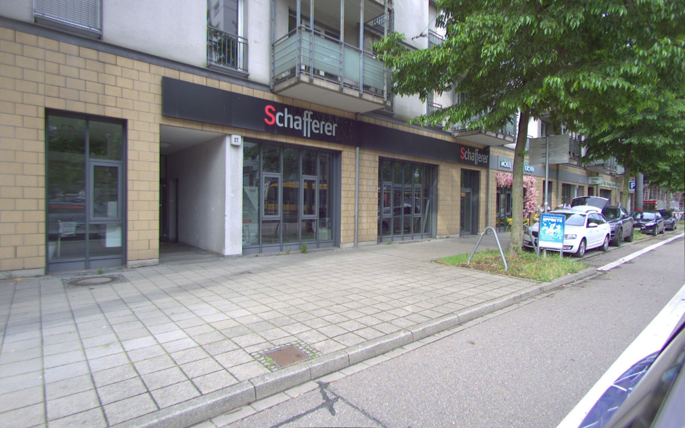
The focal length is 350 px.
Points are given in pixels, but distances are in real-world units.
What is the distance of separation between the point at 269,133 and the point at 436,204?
8167 mm

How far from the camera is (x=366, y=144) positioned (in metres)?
11.5

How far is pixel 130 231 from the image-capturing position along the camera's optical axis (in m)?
7.35

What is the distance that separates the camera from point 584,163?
26.9m

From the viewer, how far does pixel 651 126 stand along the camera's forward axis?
17428mm

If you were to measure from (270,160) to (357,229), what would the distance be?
9714 millimetres

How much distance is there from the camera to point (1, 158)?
238 inches

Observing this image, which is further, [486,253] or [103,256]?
[486,253]

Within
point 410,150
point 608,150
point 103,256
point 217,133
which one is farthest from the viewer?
point 608,150

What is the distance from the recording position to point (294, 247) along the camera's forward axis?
1042 cm

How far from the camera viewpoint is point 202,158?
9966 mm

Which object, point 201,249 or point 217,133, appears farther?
point 201,249

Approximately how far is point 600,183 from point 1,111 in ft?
118

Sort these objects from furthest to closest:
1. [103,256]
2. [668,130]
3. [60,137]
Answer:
[668,130]
[60,137]
[103,256]

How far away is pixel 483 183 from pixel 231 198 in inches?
490

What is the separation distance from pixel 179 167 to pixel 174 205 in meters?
1.74

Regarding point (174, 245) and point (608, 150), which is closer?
point (174, 245)

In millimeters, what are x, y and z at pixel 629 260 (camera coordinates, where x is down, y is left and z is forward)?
(1466, -8697, 10552)

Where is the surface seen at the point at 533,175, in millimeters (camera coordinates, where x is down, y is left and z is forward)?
(-1868, -11097, 20130)

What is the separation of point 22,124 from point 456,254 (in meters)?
10.2

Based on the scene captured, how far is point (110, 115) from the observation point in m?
7.06

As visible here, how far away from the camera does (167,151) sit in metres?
12.1

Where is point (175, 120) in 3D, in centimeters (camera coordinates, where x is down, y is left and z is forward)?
(-190, 359, 783)
